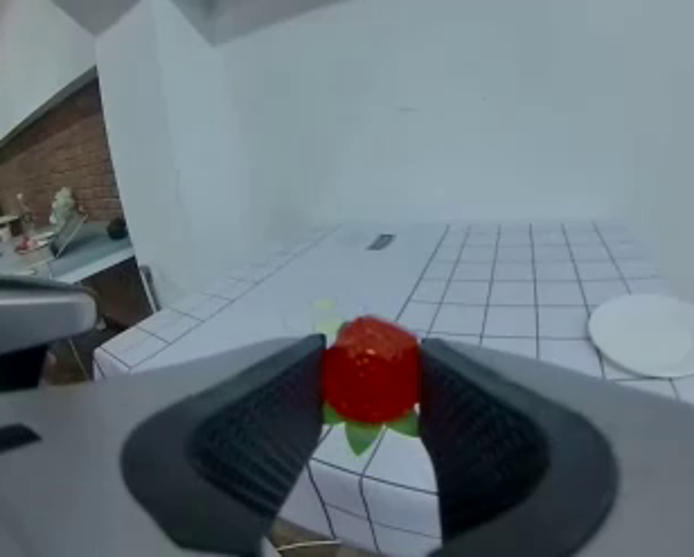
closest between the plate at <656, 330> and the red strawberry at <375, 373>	The red strawberry
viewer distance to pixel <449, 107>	62.8 centimeters
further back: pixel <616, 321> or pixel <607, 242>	Pixel <607, 242>
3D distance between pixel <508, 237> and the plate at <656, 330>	36.0 centimeters
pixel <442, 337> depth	42.9 centimeters
